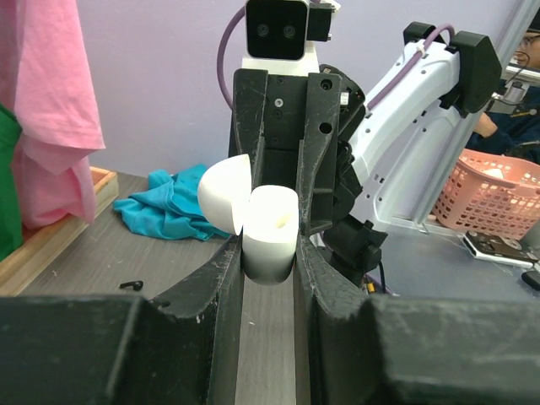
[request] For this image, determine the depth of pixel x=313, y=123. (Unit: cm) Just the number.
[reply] 19.7
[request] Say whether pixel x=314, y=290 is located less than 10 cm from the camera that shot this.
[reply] Yes.
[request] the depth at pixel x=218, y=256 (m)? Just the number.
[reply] 0.114
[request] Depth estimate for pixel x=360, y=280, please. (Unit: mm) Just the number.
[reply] 529
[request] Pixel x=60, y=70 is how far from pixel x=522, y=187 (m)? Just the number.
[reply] 0.910
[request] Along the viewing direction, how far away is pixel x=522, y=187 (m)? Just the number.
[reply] 0.761
